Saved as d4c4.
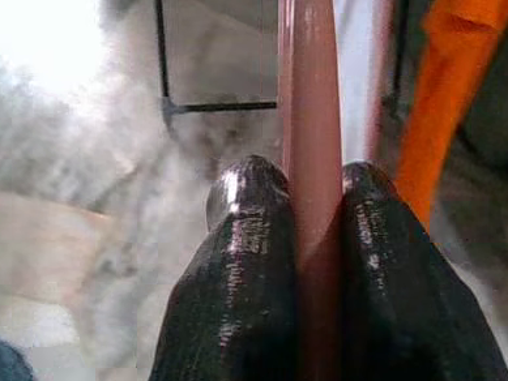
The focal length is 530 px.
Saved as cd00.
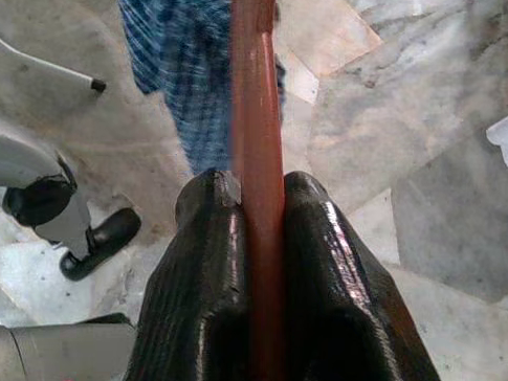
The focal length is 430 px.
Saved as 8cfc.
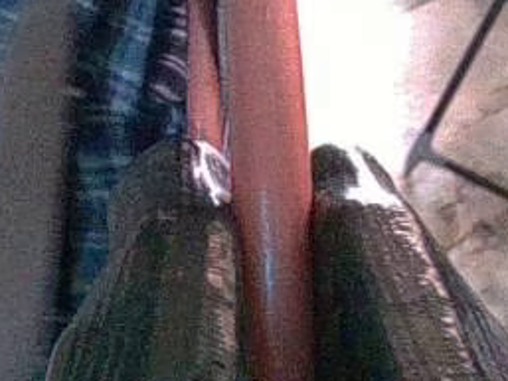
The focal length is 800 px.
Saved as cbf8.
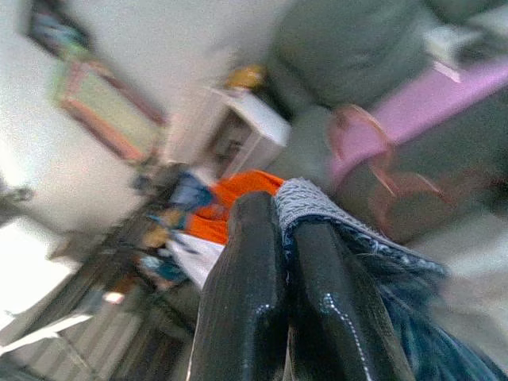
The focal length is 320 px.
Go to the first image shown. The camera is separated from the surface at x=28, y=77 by 120.0 centimeters.
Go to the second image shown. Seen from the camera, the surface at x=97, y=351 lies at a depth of 38.0 centimeters.
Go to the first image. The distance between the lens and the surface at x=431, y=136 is 64.9 centimeters.
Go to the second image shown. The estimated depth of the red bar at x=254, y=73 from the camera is 9.2 centimeters.
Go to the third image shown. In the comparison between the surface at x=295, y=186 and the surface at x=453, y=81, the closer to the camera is the surface at x=295, y=186.
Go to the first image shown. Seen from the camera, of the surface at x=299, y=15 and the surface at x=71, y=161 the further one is the surface at x=71, y=161.
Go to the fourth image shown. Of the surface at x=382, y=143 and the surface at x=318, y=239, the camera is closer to the surface at x=318, y=239.
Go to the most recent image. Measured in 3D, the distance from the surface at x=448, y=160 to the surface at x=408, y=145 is 11.5 centimeters.
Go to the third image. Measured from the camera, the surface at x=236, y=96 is 8.2 centimeters away.
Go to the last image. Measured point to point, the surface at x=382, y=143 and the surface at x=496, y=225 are 39.9 centimeters apart.
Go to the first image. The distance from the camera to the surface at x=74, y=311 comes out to 83.0 centimeters.
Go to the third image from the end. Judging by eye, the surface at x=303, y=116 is 91.1 centimeters from the camera.
